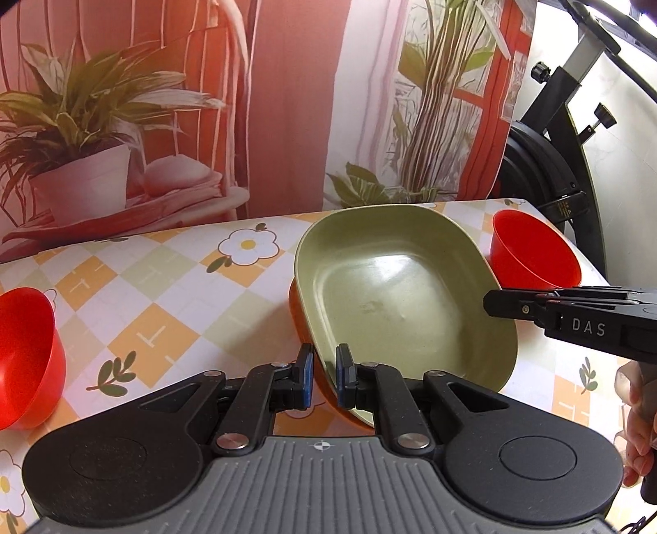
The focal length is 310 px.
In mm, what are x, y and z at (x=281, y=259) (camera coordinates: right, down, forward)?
(-37, -16, 276)

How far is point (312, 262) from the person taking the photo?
0.196m

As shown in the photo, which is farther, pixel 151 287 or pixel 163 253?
pixel 163 253

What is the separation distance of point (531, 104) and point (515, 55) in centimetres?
22.3

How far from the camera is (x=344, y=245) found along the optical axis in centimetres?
21.2

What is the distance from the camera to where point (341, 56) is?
0.307m

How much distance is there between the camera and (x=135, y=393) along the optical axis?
174 millimetres

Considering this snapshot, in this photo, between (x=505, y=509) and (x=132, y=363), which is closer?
(x=505, y=509)

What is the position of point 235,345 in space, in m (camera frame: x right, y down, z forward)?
(-0.062, 0.049, 0.212)

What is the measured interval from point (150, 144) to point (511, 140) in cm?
73.1

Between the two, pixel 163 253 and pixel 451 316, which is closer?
pixel 451 316

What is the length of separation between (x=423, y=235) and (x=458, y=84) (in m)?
0.356

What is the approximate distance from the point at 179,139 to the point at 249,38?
145mm

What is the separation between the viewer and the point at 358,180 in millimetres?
466

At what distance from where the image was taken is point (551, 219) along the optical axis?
52.7 centimetres

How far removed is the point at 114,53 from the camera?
190 millimetres

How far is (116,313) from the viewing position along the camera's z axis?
21.3 centimetres

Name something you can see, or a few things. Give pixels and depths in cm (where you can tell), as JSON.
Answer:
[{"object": "printed plant backdrop", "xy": [267, 103], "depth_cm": 32.7}, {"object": "orange plastic plate", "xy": [297, 308]}, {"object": "checked floral tabletop", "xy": [164, 296], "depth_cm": 23.3}, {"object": "pale green rounded-square plastic plate", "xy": [405, 296], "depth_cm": 20.9}]
